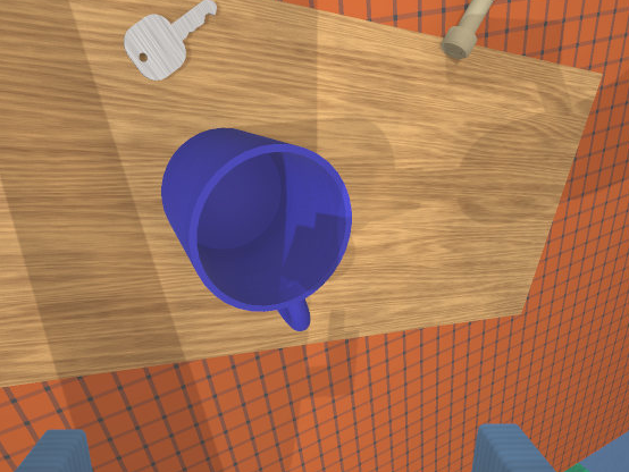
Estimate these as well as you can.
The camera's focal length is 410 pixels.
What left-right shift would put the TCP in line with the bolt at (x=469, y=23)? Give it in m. Right by 0.114 metres.
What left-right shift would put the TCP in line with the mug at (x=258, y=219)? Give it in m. Left by 0.013 metres.
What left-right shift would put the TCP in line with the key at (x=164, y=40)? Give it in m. Left by 0.056 metres.
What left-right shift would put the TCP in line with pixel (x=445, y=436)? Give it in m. Right by 0.172 metres.
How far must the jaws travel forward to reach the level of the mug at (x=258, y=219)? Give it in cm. 16.7 centimetres.
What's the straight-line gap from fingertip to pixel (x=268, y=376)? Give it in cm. 21.2 centimetres.
